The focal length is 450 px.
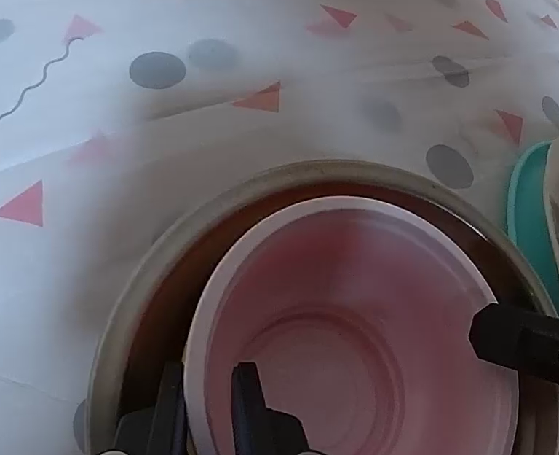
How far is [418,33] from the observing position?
0.996 feet

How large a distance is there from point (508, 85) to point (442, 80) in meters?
0.073

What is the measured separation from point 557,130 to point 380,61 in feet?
0.523

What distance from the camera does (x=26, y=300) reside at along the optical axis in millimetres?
159

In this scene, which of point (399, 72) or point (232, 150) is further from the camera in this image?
point (399, 72)

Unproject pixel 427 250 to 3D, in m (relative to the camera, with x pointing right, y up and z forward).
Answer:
(0.051, -0.007, 0.146)

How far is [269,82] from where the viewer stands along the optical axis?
0.241m

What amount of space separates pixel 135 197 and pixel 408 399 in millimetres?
144

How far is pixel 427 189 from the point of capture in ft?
0.538

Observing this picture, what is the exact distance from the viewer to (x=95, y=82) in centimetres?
21.5

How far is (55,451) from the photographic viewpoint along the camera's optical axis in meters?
0.136

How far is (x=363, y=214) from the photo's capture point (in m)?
0.143

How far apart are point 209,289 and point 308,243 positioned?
4.2cm

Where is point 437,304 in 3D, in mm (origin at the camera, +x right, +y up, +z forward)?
(58, -27, 153)

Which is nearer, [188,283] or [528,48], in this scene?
[188,283]

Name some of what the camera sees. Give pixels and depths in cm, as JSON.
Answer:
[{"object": "pink bowl", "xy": [356, 333], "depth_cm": 17.0}, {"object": "metal basin", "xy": [130, 304], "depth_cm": 12.1}]

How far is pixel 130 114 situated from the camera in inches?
8.28

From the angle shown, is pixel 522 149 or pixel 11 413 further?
pixel 522 149
